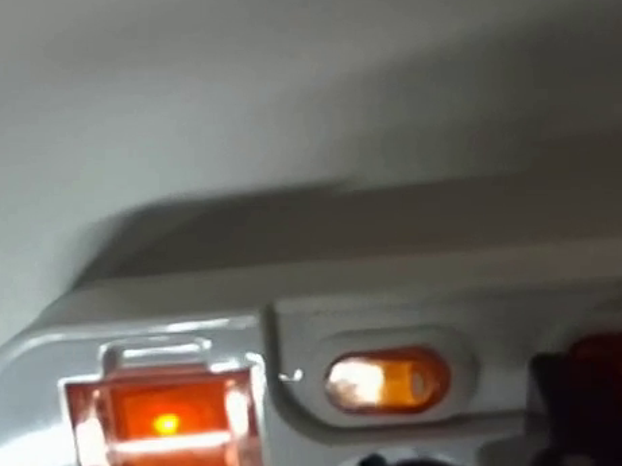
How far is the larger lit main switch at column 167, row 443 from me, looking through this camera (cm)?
about 17.7 cm
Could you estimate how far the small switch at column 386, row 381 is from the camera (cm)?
about 17.2 cm
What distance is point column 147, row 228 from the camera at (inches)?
about 8.3 in
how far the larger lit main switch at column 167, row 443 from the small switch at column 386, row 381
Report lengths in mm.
about 41 mm
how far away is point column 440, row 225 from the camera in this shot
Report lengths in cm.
about 20.5 cm
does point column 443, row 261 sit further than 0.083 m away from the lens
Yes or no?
yes
